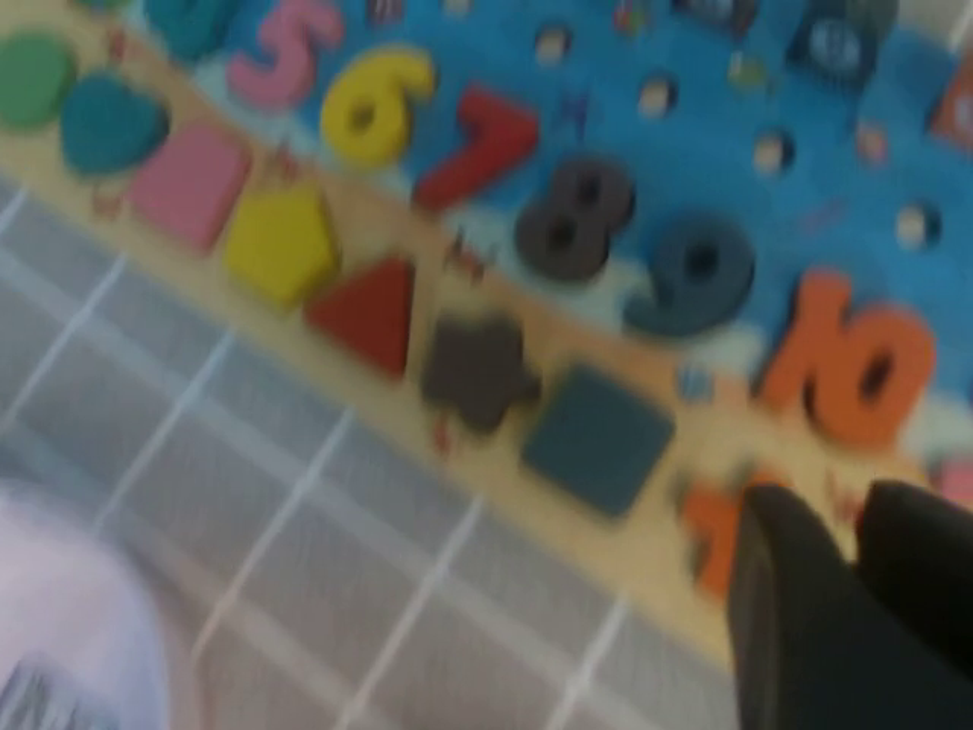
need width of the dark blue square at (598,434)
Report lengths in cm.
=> 3.6
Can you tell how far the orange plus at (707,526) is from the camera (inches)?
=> 9.8
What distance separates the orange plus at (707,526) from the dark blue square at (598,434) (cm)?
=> 3.9
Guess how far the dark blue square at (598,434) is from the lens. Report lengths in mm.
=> 264
